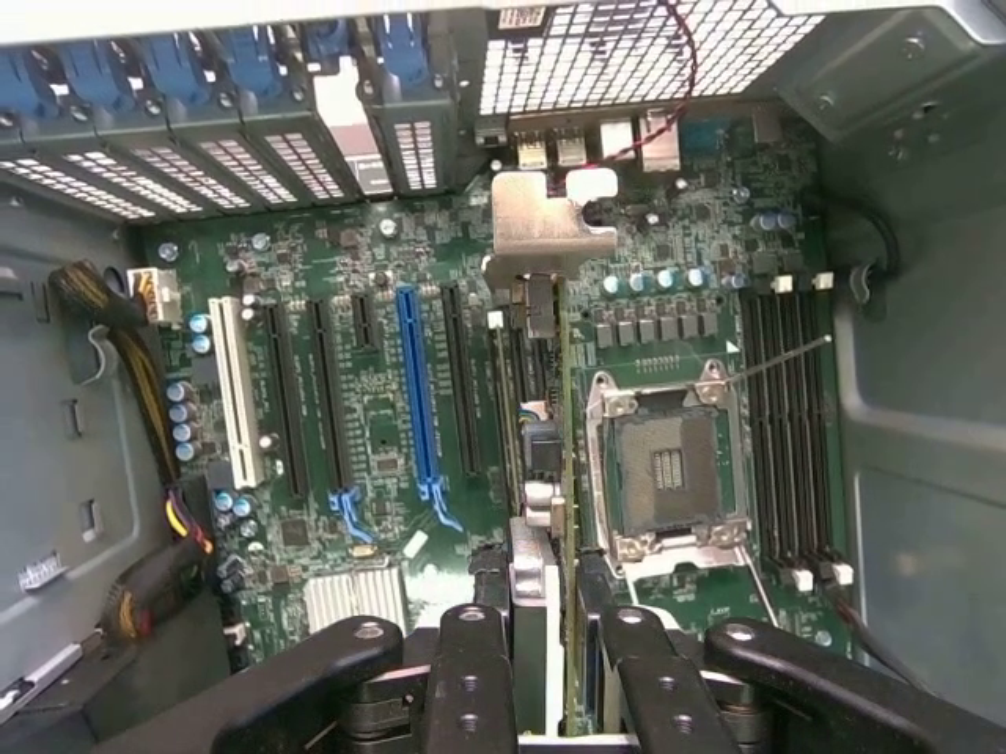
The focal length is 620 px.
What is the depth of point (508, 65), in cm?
20.9
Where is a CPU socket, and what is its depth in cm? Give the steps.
Location: (668, 495)
Edge pixels: (657, 386), (676, 567)
Span in the image = √((676 - 657)² + (567 - 386)²) = 182 px
Real span ≈ 8.7 cm
Distance from the camera = focal length × real span / span in the image = 620 × 8.7 / 182 = 29.6 cm
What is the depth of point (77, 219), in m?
0.238
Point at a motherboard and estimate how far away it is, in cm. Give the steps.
Location: (374, 407)
Edge pixels: (172, 419), (834, 382)
Span in the image = √((834 - 172)² + (419 - 382)²) = 663 px
Real span ≈ 31.7 cm
Distance from the camera = focal length × real span / span in the image = 620 × 31.7 / 663 = 29.6 cm
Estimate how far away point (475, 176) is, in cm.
28.9
